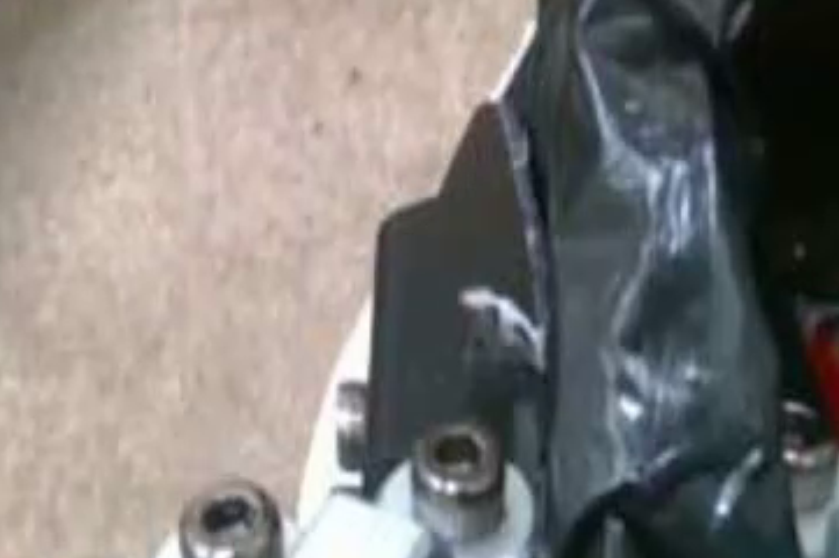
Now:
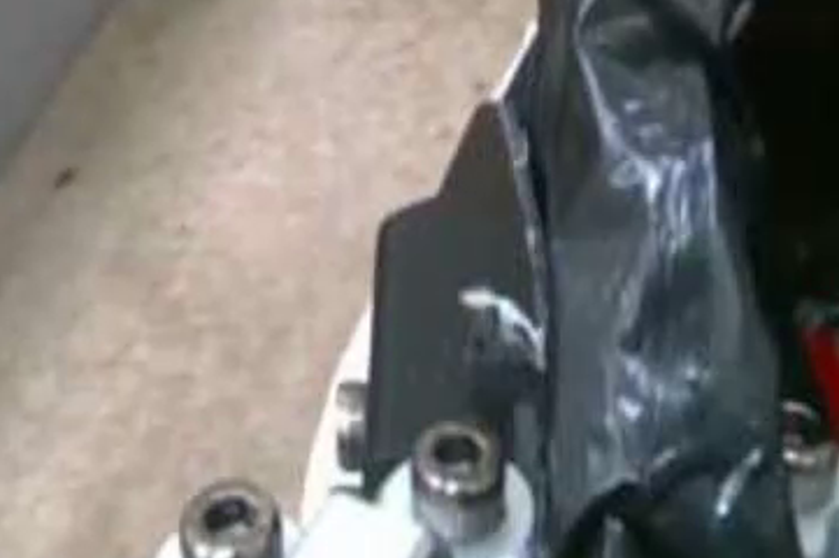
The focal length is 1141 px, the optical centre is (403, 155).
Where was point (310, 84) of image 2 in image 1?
[179, 89]
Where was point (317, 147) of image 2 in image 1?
[187, 154]
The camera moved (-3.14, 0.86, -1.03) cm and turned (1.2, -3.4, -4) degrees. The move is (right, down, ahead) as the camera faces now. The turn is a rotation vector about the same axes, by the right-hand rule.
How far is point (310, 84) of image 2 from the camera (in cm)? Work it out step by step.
Same point in image 1: (179, 89)
Lens distortion: small, but non-square pixels can throw off triangulation
Estimated depth ≈ 63.5 cm
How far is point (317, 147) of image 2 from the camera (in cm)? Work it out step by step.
Same point in image 1: (187, 154)
Lens distortion: small
Without the rotation = (187, 154) rotated by (-1.2, 3.4, 4) degrees = (256, 165)
Parallax in x = 256 − 317 = -61 px
Pixels from centre = 256 − 403 = -147 px
Depth = (focal length × move right − pixels from centre × move ahead) ÷ parallax = (1141 × (-3.14) − (-147) × (-1.03)) ÷ (-61) = (-3582.74 − 151.41) ÷ (-61) = -3734.15 ÷ (-61) = 61.2 cm
